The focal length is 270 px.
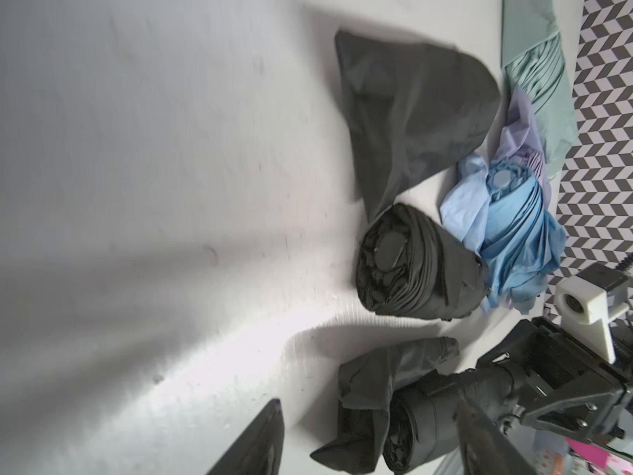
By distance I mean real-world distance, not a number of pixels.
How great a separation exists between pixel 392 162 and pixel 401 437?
16.4 cm

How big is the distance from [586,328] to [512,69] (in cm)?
25.3

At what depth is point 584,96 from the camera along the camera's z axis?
505 millimetres

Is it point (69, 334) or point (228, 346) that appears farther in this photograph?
point (228, 346)

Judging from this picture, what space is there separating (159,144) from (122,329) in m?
0.06

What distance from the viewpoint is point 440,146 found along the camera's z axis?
16.5 centimetres

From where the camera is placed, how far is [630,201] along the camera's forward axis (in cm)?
47.1

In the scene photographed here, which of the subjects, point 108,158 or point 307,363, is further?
point 307,363

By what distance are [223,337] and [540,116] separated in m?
0.36

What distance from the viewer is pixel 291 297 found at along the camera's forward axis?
0.14 meters

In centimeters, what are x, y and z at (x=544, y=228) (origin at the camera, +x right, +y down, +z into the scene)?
(22.6, -0.9, 23.4)

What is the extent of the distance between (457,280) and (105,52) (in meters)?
0.19

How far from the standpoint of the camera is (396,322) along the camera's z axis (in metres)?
0.21

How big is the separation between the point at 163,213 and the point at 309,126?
76mm

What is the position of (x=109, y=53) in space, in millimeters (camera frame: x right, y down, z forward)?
(-63, -53, 95)

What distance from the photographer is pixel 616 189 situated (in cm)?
48.6

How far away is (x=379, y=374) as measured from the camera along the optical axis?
146 millimetres

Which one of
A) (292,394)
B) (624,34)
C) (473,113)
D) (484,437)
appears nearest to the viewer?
(484,437)

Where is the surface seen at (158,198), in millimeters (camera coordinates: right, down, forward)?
(-56, -13, 106)

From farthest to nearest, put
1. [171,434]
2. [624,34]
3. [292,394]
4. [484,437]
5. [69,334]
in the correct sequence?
[624,34], [292,394], [171,434], [69,334], [484,437]

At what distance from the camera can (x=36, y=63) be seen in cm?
8.7

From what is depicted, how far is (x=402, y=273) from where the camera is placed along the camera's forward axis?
140mm

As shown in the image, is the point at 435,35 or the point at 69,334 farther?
the point at 435,35
